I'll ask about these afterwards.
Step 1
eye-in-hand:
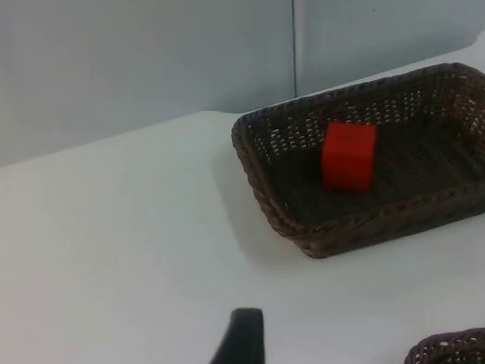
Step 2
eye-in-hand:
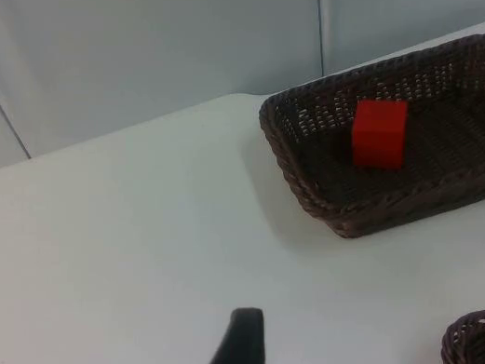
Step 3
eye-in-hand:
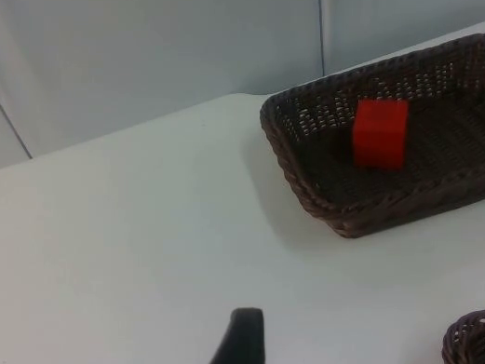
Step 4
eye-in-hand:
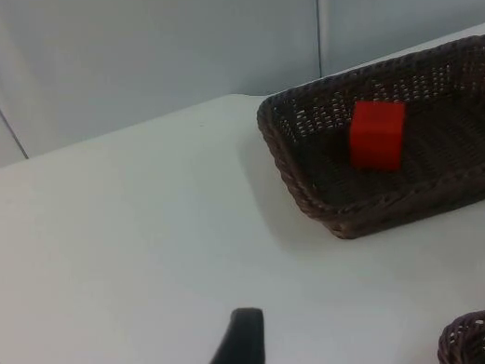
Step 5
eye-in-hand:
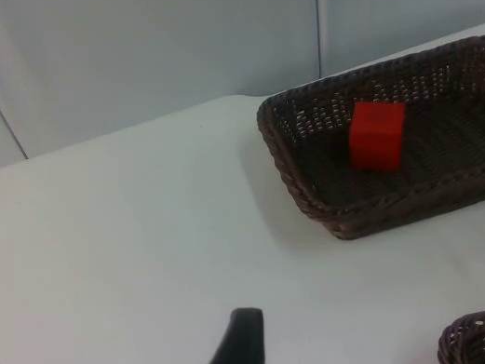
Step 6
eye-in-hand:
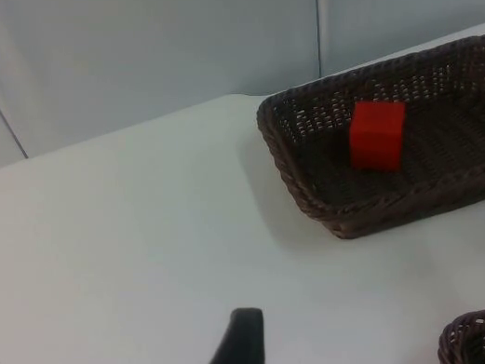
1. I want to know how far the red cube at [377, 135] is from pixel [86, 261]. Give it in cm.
31.8 cm or so.
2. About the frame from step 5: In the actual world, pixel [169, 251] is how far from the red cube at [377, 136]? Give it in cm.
The distance is about 23.6 cm.
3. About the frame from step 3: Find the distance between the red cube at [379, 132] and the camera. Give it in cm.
I'd estimate 55.4 cm.
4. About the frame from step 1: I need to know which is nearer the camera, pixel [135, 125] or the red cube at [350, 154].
Looks like the red cube at [350, 154].
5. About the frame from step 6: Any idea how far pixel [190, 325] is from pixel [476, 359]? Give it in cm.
Estimated: 23.9 cm.
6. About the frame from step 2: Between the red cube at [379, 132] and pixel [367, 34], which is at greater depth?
The farther one is pixel [367, 34].
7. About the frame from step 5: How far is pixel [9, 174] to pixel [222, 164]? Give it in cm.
About 26.3 cm, straight-line.
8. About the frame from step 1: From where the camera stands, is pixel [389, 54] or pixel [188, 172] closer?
Looks like pixel [188, 172].
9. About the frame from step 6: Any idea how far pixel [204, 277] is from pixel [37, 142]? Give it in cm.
They're about 29.4 cm apart.
